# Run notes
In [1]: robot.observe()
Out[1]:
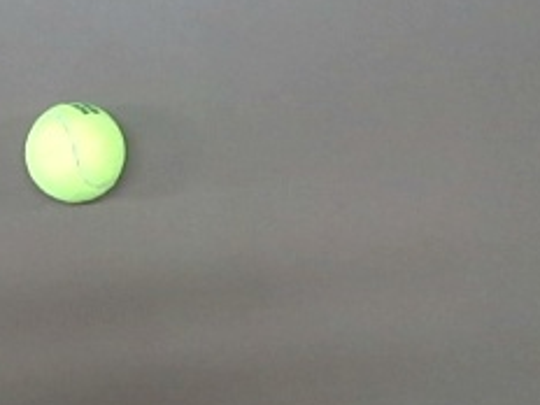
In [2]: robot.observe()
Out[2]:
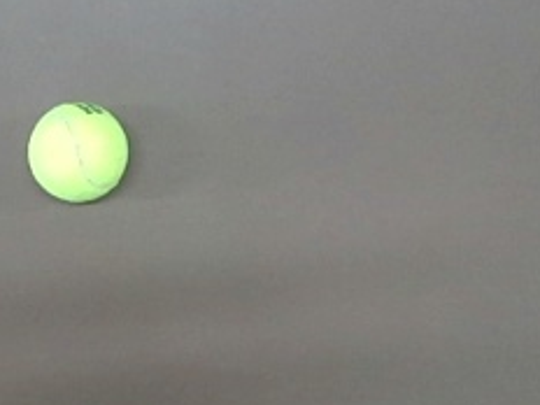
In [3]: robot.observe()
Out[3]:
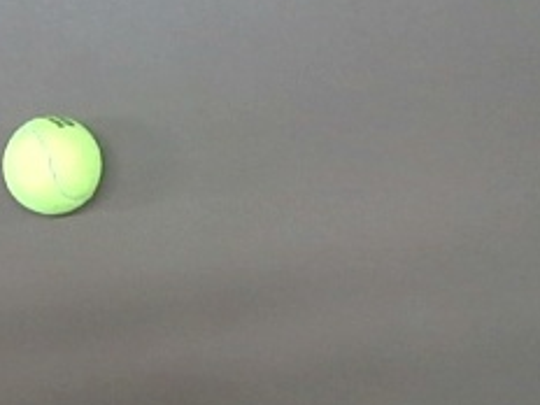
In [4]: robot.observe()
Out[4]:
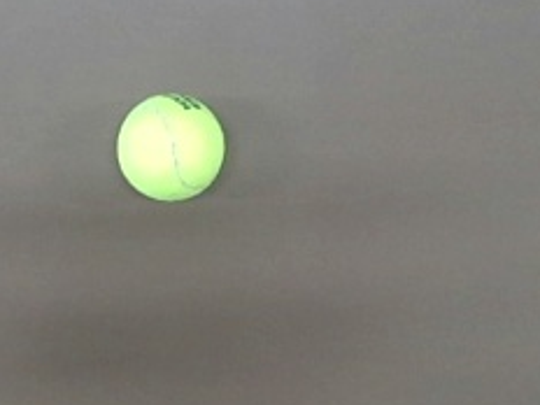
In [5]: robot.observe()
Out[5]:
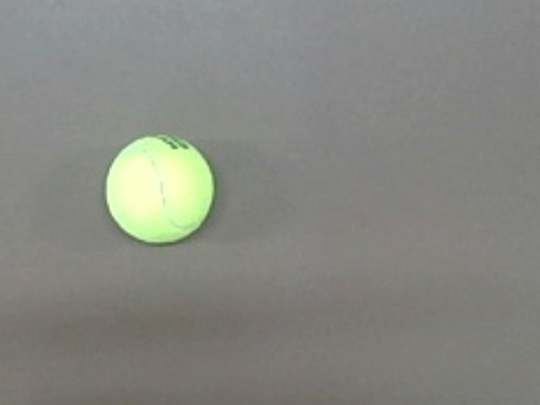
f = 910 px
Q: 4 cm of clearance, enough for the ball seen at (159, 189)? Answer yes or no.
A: No
